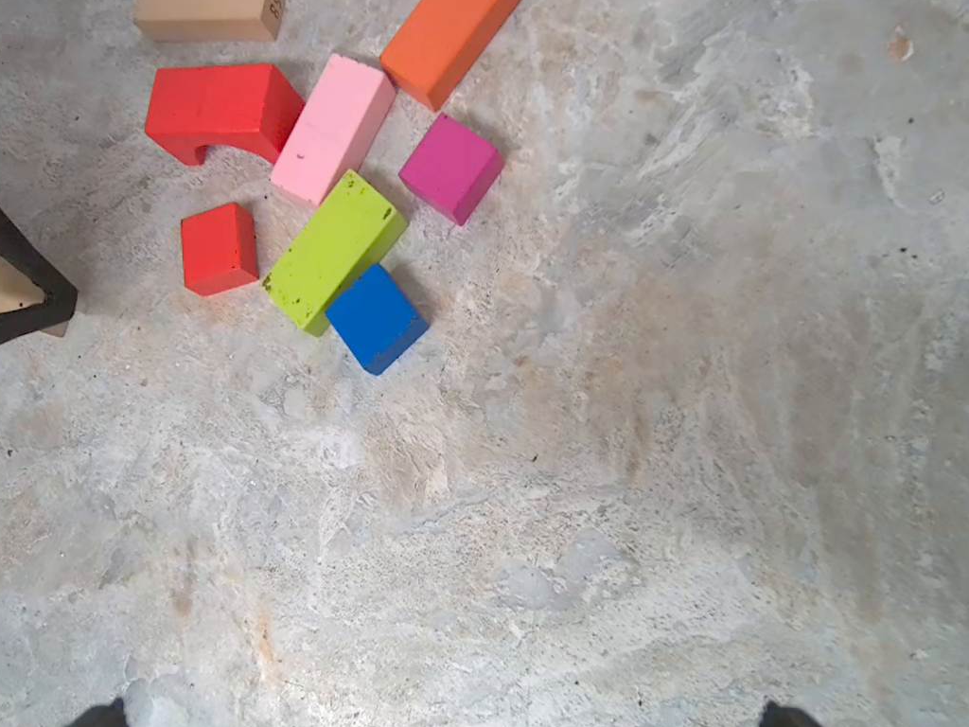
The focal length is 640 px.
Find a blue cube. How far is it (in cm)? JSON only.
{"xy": [373, 315], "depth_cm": 25.4}
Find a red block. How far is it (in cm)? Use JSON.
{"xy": [235, 106], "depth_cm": 27.5}
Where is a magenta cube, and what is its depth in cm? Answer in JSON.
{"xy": [449, 173], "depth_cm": 25.5}
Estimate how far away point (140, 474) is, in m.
0.292
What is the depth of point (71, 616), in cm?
29.0
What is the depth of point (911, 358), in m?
0.211
